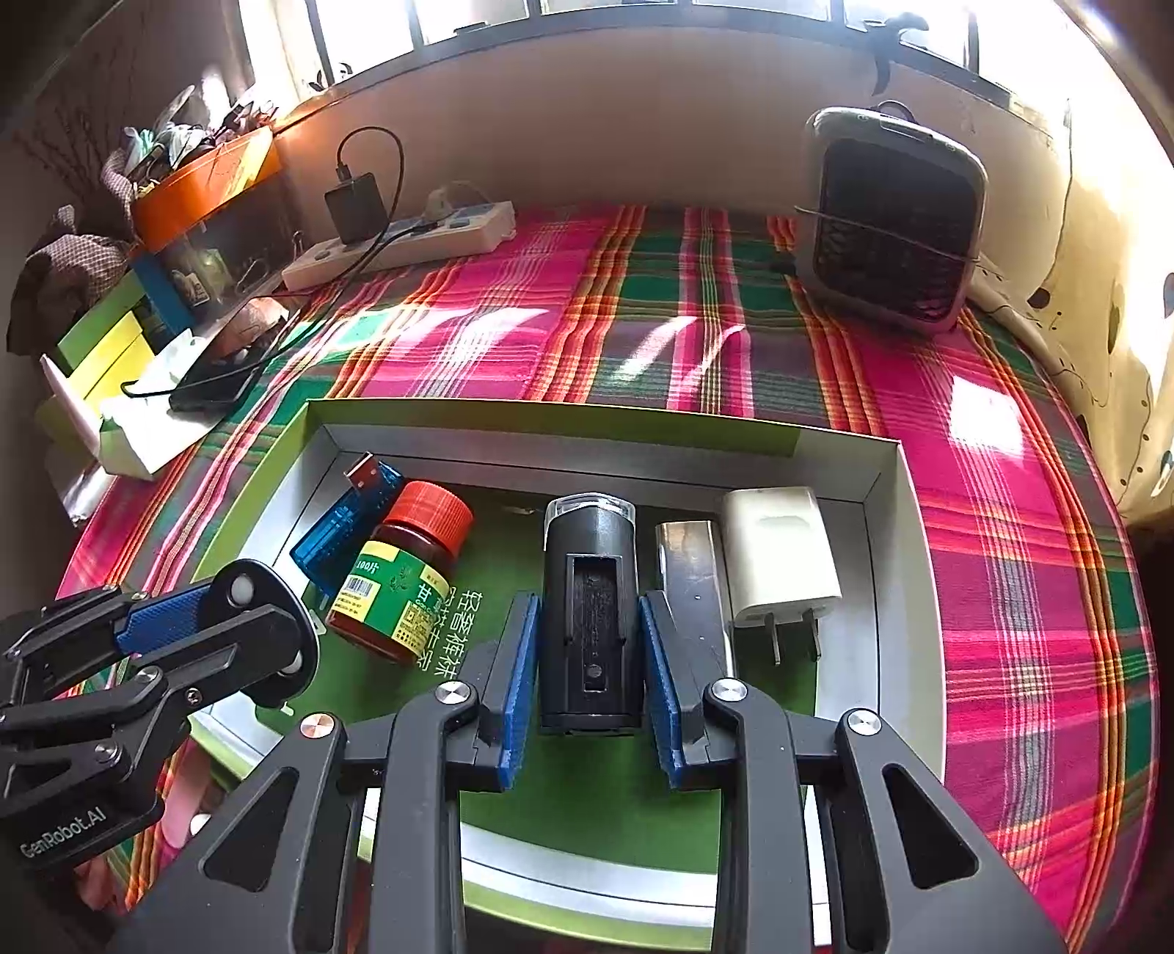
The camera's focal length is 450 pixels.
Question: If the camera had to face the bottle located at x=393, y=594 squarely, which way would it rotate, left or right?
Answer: left

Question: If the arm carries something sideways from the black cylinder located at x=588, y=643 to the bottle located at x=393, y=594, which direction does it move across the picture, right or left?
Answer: left

